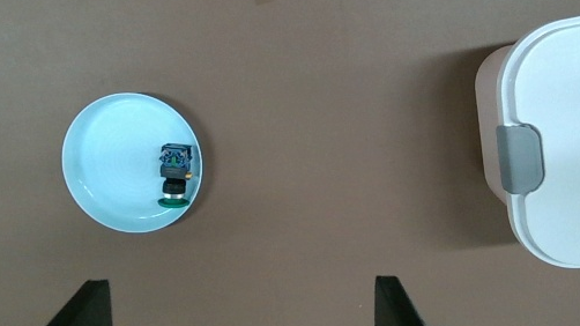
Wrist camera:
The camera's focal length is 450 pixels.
At full length, the grey clip measures close to 66 millimetres.
Along the camera's viewing axis, the grey clip is 407 millimetres out.
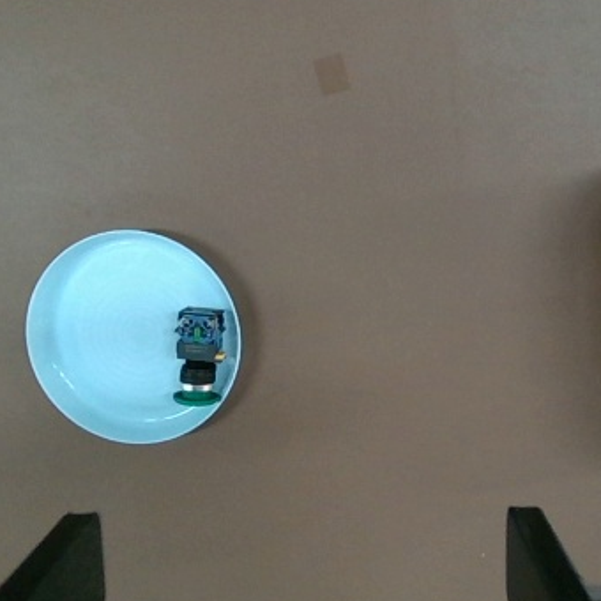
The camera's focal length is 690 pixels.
Along the camera's viewing axis, the blue-and-black switch is 563 millimetres out.
